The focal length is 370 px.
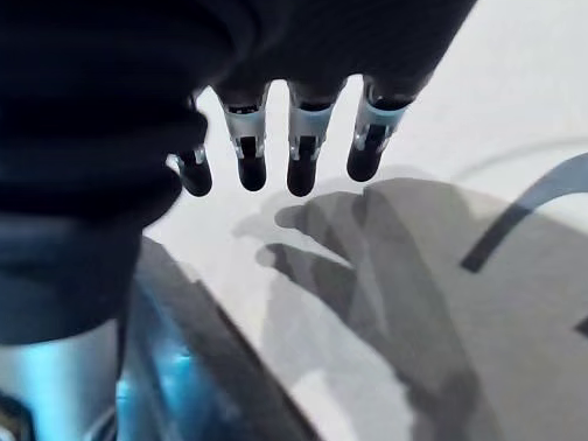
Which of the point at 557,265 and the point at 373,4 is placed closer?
the point at 373,4

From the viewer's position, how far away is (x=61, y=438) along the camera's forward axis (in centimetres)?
7.5

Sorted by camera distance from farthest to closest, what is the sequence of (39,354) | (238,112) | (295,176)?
(295,176)
(238,112)
(39,354)

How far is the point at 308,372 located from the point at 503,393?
7.4 centimetres

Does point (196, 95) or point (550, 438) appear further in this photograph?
point (550, 438)

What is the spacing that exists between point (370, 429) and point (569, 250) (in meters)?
0.095

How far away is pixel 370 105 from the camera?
135mm

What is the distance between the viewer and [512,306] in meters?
0.138

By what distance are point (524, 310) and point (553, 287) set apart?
0.46 inches

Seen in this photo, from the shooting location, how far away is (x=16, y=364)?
6.3cm

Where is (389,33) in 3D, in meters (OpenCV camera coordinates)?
(0.021, -0.042, 0.090)

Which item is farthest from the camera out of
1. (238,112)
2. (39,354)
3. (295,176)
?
(295,176)

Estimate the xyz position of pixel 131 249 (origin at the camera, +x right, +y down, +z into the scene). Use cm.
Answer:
(-2.9, 0.5, 6.2)

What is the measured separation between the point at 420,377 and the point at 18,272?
13.9 centimetres

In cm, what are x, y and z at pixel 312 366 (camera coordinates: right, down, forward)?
(0.8, 6.7, 16.7)

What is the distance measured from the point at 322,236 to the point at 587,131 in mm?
108

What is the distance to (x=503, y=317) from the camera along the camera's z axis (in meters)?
0.138

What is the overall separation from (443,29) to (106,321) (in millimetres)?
99

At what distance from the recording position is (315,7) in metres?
0.074

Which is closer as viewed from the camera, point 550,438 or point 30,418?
point 30,418

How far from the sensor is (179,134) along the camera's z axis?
0.061 m

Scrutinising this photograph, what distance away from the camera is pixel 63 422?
0.240 ft

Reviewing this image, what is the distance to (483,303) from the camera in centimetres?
14.3
